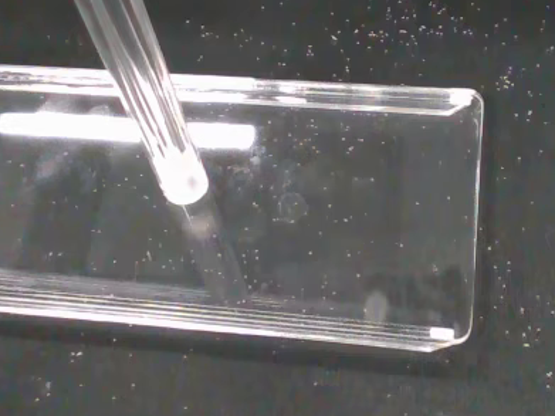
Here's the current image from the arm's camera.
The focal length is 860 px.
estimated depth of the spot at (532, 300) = 0.27 metres
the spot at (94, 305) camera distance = 0.29 metres
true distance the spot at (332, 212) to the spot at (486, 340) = 0.07 metres
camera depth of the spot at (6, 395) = 0.28 metres
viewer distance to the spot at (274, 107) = 0.32 metres
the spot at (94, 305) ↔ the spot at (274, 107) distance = 0.10 metres
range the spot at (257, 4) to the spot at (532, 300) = 0.16 metres
